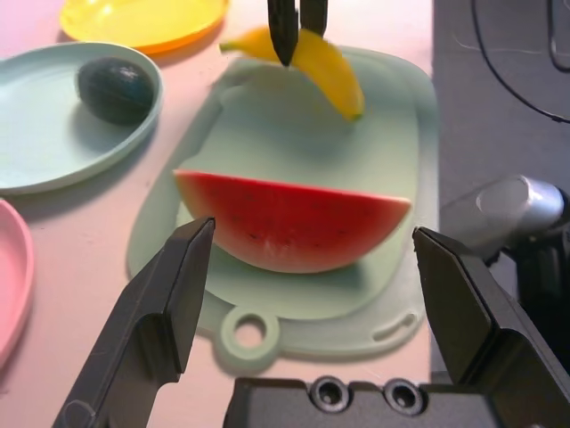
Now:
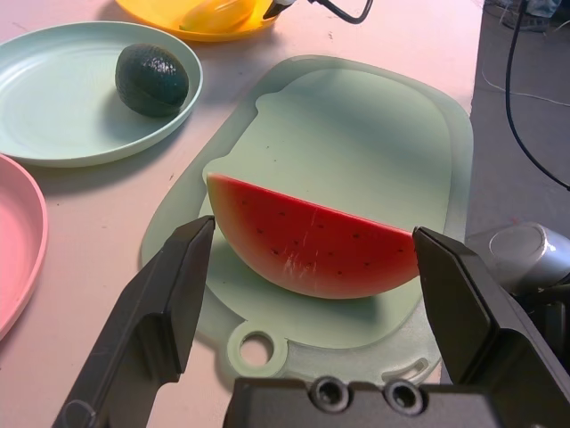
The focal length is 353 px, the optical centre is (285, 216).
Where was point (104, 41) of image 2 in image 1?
[63, 64]
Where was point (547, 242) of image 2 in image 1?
[532, 191]
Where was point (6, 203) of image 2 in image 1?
out of view
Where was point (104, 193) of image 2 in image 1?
[84, 209]
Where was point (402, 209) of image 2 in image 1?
[375, 178]
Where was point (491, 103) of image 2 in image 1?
[464, 64]
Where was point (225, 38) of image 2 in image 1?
[182, 41]
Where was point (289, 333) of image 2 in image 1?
[279, 311]
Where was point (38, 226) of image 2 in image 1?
[23, 250]
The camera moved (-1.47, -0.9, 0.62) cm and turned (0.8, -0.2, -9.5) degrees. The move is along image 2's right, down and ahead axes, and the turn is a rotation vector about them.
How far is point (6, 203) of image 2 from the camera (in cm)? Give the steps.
Same point in image 1: out of view, so can't triangulate
Depth ≈ 24.7 cm
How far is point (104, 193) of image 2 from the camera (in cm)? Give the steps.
Same point in image 1: (84, 209)
Lens distortion: small
Without the rotation = (84, 209) rotated by (-0.8, 0.2, 9.5) degrees = (89, 181)
Disparity in x = 89 - 104 = -15 px
Pixels from centre = 89 - 285 = -196 px
Depth = (focal length * move right - pixels from centre * move ahead) / disparity = (353 * (-1.47) - (-196) * 0.62) / (-15) = (-518.91 - (-121.52)) / (-15) = -397.39 / (-15) = 26.5 cm
